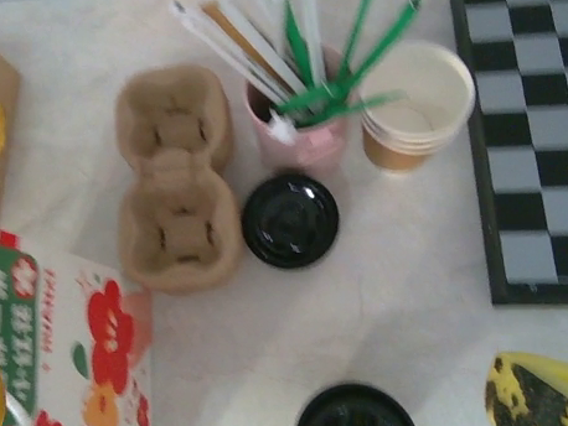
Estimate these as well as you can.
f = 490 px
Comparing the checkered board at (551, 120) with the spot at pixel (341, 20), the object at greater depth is the spot at pixel (341, 20).
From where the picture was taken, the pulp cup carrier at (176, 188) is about 44 cm away.
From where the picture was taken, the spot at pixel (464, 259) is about 48 cm away.
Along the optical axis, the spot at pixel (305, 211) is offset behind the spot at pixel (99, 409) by 13 cm.
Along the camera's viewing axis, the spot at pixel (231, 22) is 37 cm out.
